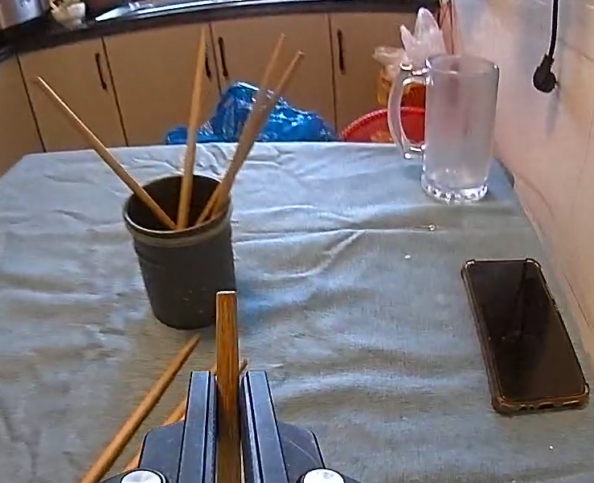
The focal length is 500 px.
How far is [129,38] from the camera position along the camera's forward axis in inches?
56.70

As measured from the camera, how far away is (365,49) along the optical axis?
1429 mm

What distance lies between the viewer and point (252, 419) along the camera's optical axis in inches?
3.94

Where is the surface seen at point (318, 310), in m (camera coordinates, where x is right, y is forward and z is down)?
(0.018, 0.404, 0.056)

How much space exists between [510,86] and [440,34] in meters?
0.390

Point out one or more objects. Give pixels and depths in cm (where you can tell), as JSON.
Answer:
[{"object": "dark cup", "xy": [185, 265], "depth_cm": 34.9}, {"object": "black phone", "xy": [522, 333], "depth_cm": 36.1}, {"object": "clear glass mug", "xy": [458, 128]}]

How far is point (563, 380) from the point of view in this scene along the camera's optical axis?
0.320 m

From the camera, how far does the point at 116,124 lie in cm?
161.1

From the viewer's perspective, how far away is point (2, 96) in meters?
1.408

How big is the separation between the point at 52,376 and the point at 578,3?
2.416ft

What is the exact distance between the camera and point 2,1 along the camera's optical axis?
1.333 metres

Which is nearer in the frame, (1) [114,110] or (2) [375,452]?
(2) [375,452]

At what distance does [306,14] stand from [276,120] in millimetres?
678

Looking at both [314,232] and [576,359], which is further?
[314,232]

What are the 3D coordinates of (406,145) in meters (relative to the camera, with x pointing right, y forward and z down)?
(0.131, 0.567, -0.112)

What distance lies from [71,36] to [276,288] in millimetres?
1439

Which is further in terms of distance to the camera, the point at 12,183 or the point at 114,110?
the point at 114,110

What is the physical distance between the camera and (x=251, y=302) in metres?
0.414
